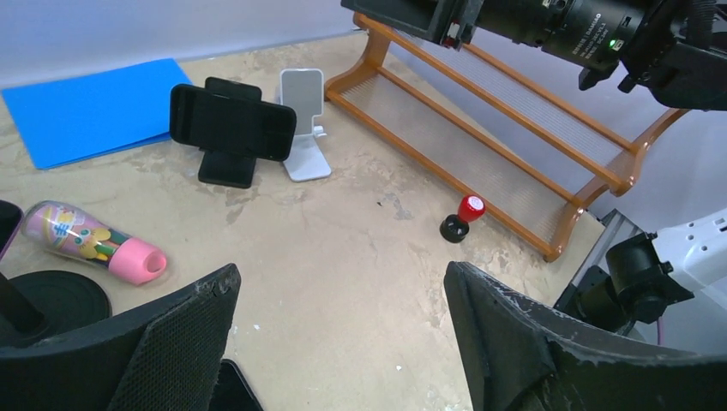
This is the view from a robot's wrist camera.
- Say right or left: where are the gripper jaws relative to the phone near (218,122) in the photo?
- right
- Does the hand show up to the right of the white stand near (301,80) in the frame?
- yes
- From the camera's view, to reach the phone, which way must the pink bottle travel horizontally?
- right
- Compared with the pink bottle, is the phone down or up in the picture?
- up
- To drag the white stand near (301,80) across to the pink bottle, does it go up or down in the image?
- down
